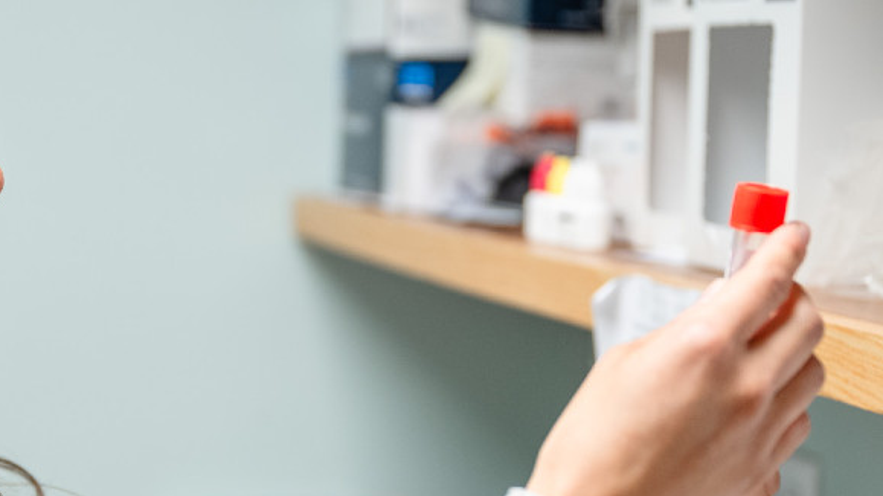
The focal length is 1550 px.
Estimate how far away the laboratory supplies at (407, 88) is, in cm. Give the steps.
Endpoints: (377, 48), (377, 195)
Physical size ≈ 16.5 cm
Apparent size = 195 - 48 = 147 px
Distance = focal length * physical size / apparent size = 1550 * 16.5 / 147 = 174.0 cm
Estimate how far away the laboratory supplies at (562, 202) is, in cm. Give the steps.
Endpoints: (563, 155), (564, 247)
Physical size ≈ 7.8 cm
Apparent size = sqrt((564 - 563)^2 + (247 - 155)^2) = 92 px
Distance = focal length * physical size / apparent size = 1550 * 7.8 / 92 = 131.4 cm
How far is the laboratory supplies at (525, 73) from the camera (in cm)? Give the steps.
Endpoints: (442, 96), (608, 112)
Physical size ≈ 16.5 cm
Apparent size = sqrt((608 - 442)^2 + (112 - 96)^2) = 167 px
Distance = focal length * physical size / apparent size = 1550 * 16.5 / 167 = 153.1 cm
